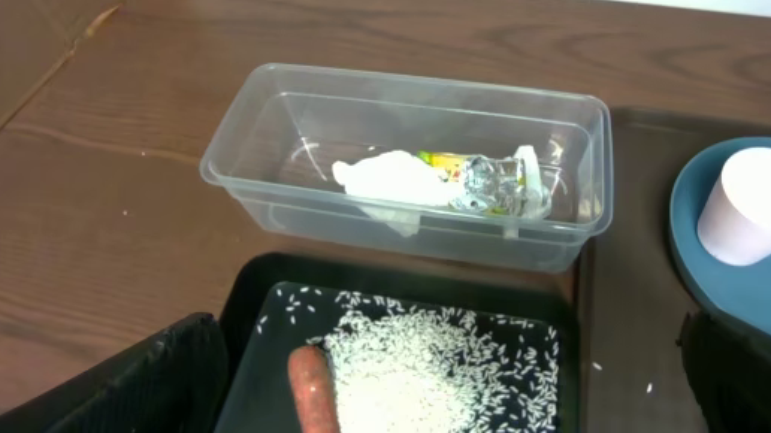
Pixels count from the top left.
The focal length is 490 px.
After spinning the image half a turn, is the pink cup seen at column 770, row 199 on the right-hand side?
No.
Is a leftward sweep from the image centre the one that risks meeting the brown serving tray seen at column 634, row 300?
No.
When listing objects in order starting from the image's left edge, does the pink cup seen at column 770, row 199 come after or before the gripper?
After.
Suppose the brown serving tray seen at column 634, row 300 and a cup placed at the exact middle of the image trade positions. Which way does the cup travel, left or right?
Right.
